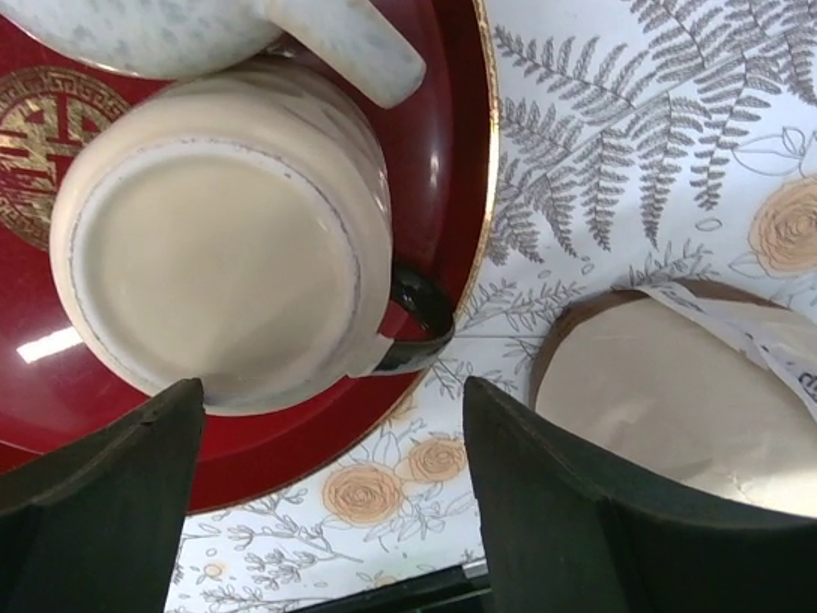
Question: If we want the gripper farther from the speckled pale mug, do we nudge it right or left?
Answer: Right.

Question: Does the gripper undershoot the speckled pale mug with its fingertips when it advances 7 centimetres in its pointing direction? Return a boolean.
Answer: False

